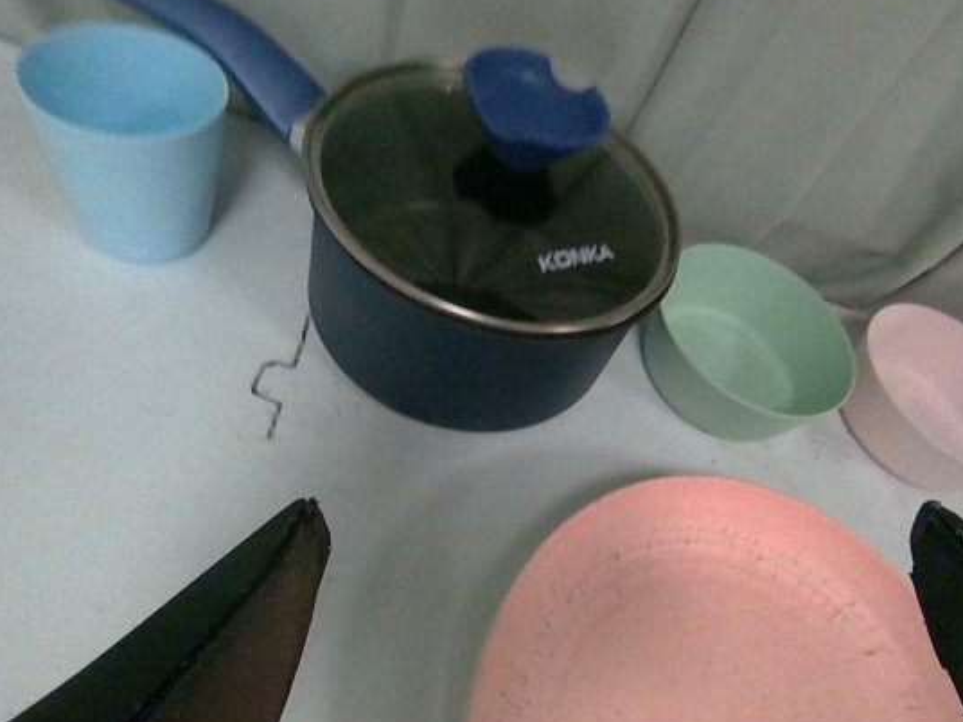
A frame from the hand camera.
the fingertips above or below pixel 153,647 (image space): above
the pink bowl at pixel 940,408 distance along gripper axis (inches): 12.0
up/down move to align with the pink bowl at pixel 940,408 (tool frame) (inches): down by 7.5
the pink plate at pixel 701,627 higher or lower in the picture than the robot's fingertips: lower
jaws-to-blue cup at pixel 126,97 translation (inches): left by 7.7; up by 0.4; forward by 10.3
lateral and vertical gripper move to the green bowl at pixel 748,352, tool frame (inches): right by 4.6; down by 5.7
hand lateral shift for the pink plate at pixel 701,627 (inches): right by 2.4
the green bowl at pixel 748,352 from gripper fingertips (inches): 13.8
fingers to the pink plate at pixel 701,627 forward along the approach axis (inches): 5.1
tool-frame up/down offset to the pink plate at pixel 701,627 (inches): down by 7.3
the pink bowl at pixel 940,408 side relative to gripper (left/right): right
